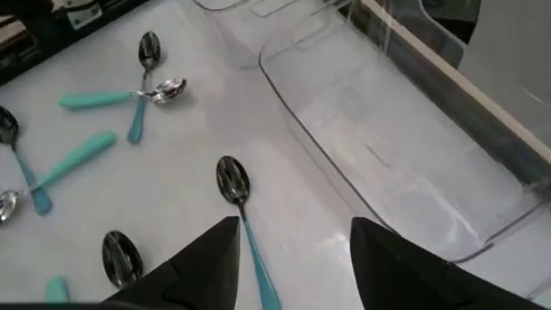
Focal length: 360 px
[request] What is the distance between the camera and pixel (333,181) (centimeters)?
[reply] 39.0 cm
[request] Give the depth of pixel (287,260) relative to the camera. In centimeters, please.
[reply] 35.9 cm
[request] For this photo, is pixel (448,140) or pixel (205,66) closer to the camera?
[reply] pixel (448,140)
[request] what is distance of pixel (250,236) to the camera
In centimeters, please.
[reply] 37.4 cm
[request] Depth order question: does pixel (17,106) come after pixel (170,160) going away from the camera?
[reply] yes
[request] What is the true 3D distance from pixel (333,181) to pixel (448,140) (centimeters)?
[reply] 12.9 cm
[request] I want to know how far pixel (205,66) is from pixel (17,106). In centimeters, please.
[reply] 29.3 cm
